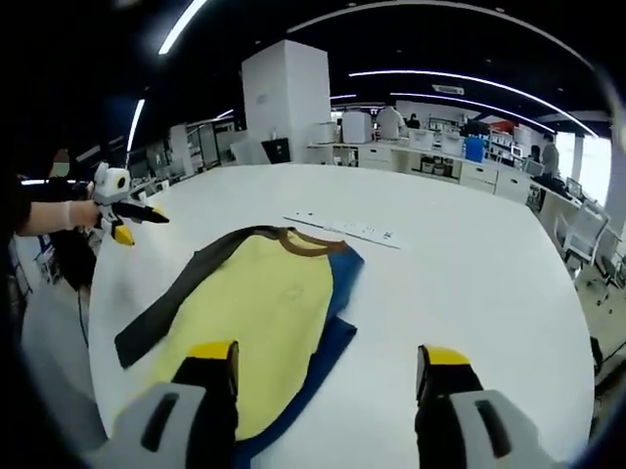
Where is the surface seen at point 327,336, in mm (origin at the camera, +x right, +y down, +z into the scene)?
(3, 97, 216)

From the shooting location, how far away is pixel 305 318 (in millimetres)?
242

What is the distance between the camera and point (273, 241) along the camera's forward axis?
39.0 cm

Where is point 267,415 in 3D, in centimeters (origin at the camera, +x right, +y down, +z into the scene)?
(-5.3, 15.5, 14.0)

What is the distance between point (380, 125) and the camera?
2567mm

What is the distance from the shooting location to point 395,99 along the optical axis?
4.78 metres

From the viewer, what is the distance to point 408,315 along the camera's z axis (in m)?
0.24

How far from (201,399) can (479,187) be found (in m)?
2.27

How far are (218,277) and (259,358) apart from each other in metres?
0.17

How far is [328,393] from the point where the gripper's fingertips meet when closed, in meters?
0.09

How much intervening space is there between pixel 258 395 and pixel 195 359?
124mm

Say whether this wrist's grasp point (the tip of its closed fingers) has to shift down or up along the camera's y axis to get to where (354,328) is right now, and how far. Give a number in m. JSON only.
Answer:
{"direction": "down", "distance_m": 0.035}

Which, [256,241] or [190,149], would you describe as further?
[190,149]

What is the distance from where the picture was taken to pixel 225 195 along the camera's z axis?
2.493 feet

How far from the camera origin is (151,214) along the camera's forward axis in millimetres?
323

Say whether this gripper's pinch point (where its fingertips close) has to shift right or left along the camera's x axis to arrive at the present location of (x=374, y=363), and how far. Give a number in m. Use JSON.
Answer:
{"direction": "right", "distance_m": 0.041}

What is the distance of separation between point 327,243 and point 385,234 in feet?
0.41

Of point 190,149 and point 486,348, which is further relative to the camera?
point 190,149

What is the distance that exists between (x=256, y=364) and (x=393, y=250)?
288mm

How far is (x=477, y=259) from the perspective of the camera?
1.024ft

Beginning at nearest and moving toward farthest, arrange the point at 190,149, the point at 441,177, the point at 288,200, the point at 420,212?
the point at 420,212, the point at 288,200, the point at 441,177, the point at 190,149

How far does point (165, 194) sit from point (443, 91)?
21.614 ft

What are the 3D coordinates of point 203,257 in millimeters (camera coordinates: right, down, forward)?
(-222, 15, 336)

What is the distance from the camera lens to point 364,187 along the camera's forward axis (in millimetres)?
690

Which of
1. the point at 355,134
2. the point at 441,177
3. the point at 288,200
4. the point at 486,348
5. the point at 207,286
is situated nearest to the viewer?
the point at 486,348

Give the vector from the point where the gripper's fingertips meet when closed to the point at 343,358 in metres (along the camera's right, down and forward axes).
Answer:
(0.010, 0.061, 0.071)

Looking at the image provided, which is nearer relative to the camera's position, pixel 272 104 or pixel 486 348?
pixel 486 348
